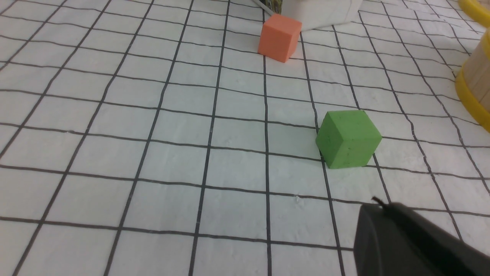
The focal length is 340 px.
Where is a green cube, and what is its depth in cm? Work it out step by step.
Position in the image: (349, 136)
Edges: (315, 141), (381, 136)
Size in pixels = sqrt((381 - 315)**2 + (141 - 136)**2) = 66 px
Physical size ~ 5.6 cm
Depth = focal length * physical size / size in pixels = 340 * 5.6 / 66 = 28.8 cm
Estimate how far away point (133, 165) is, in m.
0.265
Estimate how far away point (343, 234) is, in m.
0.252
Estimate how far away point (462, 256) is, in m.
0.080
